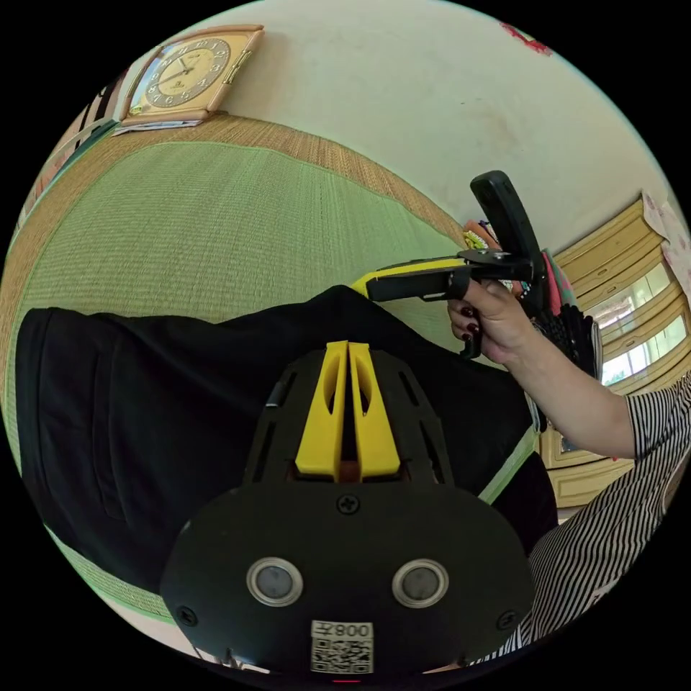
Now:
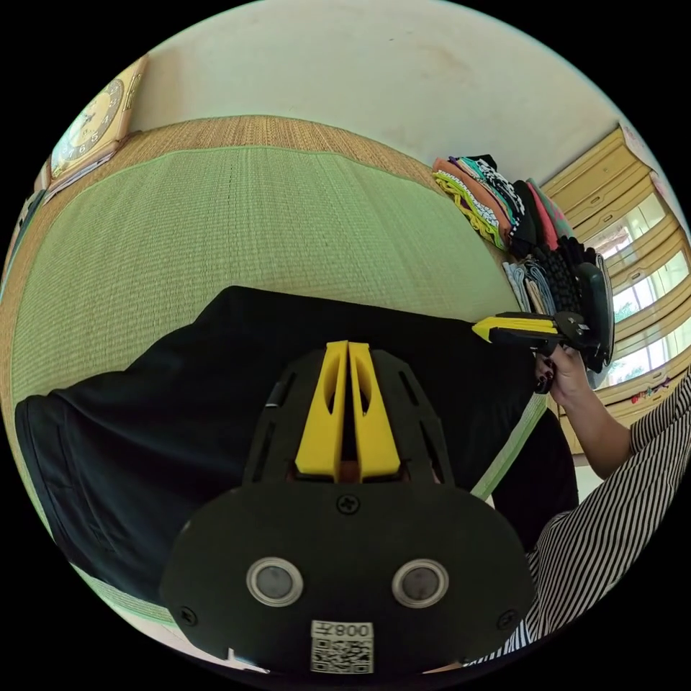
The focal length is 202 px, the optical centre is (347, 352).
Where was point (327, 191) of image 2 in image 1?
[392, 233]
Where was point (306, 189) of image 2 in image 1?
[377, 227]
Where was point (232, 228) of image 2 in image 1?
[326, 241]
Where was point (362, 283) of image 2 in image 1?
[415, 315]
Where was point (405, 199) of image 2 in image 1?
[444, 254]
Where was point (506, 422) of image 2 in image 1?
[502, 450]
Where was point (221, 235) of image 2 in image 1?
[317, 243]
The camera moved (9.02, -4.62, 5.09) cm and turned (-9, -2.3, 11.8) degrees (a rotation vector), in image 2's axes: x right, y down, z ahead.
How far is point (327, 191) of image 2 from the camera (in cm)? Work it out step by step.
Match in image 1: (392, 233)
Lens distortion: too large to triangulate
Depth by eye ≈ 30.3 cm
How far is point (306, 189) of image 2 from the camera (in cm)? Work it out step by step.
Match in image 1: (377, 227)
Lens distortion: too large to triangulate
Depth by eye ≈ 28.4 cm
